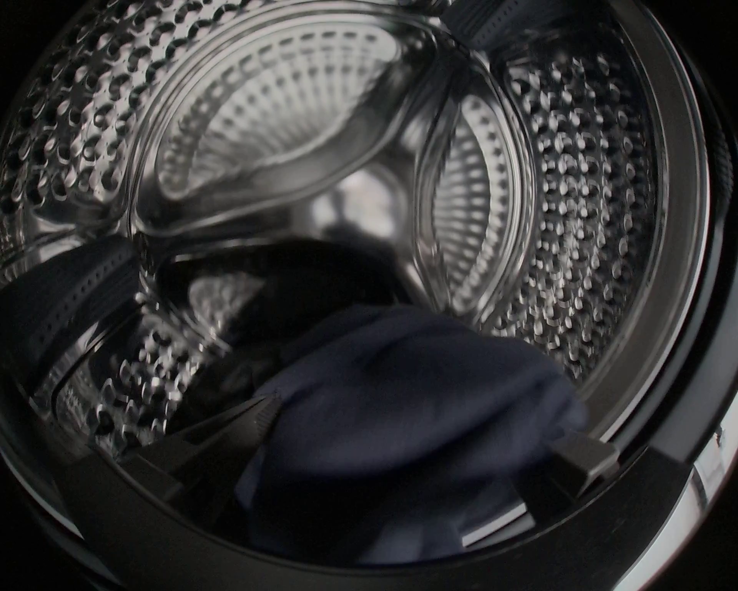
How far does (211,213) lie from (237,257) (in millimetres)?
48

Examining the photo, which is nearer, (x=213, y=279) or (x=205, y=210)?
(x=205, y=210)

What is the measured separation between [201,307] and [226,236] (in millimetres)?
92

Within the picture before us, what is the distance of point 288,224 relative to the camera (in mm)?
154

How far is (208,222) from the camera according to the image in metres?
0.145

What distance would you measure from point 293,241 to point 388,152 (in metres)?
0.109

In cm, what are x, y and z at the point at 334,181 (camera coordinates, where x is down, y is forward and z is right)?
(-8.9, 14.3, -2.6)

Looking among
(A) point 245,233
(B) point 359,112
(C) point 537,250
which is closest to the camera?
(B) point 359,112

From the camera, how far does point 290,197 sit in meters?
0.144

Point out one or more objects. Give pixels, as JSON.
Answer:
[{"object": "bunched garment", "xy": [415, 376]}, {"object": "drum", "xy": [591, 192]}]

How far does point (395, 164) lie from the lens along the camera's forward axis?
0.481 feet

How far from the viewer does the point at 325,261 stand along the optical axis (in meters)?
0.176

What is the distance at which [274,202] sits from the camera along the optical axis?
14.4 centimetres

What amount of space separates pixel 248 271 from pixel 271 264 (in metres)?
0.027

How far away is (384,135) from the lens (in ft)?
0.441

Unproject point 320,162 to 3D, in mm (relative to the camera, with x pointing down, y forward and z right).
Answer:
(-103, 136, -37)

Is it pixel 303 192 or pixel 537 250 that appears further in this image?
pixel 537 250

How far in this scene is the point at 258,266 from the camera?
0.174 metres
